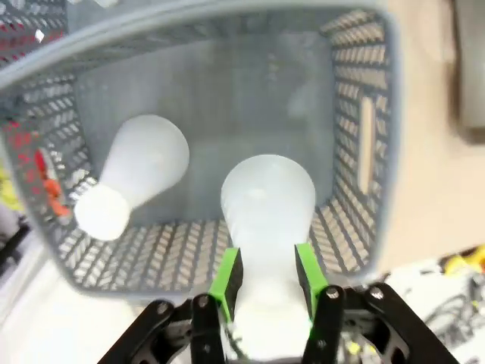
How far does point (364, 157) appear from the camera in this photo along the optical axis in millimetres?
304

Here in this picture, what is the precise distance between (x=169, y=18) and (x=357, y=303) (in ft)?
0.56

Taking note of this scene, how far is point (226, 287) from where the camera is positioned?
11.5cm

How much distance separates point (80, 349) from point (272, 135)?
1.45m

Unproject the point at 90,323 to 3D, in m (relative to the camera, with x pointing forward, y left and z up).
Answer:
(1.188, 0.834, -0.738)

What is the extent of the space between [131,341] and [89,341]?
1.50m

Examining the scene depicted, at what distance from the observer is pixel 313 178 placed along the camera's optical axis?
0.31 m

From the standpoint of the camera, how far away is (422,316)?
26.75 inches

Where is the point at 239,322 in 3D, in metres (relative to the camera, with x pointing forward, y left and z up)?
(0.118, 0.003, -0.064)

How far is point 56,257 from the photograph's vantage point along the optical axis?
0.726ft

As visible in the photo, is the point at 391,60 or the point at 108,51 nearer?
the point at 391,60

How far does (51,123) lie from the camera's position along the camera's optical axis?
22.6 cm

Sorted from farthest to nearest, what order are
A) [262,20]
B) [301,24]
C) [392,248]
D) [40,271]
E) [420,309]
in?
1. [40,271]
2. [420,309]
3. [392,248]
4. [301,24]
5. [262,20]

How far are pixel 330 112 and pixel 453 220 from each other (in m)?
0.28

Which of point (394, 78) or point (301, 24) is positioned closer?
point (394, 78)

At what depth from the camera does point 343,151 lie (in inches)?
10.52

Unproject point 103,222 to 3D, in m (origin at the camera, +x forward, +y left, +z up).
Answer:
(0.171, 0.096, -0.025)

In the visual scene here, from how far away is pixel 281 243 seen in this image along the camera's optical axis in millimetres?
155

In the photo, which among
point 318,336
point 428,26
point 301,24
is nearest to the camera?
point 318,336

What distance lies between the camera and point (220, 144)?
0.954ft

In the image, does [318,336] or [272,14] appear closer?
[318,336]

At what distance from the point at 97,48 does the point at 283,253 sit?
0.585 ft

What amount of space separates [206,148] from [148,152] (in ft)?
0.26
